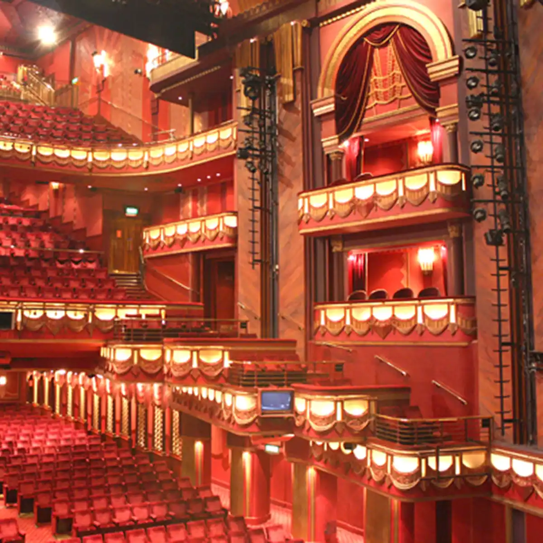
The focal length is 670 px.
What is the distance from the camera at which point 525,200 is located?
34.0 ft

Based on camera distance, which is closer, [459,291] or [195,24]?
[459,291]

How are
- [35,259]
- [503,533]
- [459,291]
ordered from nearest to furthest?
1. [503,533]
2. [459,291]
3. [35,259]

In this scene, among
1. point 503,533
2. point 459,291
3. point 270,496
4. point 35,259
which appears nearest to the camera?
point 503,533

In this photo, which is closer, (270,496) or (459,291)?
(459,291)

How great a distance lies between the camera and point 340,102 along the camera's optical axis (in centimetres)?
1412

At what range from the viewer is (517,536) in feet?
31.6

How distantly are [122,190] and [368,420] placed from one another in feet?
40.7

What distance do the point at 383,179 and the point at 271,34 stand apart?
511 cm

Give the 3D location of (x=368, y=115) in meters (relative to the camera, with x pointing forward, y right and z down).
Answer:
(14.14, 2.03, -3.28)

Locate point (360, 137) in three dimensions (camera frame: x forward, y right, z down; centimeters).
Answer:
(1435, 190, -284)

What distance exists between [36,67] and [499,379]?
22825 mm

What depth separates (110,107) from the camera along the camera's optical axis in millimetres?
22359

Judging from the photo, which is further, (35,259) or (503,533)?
(35,259)

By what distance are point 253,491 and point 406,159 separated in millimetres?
7795

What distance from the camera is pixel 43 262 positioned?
696 inches

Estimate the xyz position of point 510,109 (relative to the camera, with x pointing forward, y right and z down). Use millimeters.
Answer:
(10664, 3779, -2556)

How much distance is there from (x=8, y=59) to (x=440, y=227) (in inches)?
842

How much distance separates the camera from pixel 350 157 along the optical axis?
46.5 feet

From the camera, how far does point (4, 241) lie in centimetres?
1802

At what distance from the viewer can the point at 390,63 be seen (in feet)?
44.8

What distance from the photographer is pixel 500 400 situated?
10375mm

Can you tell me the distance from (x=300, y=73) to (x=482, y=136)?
4964 mm
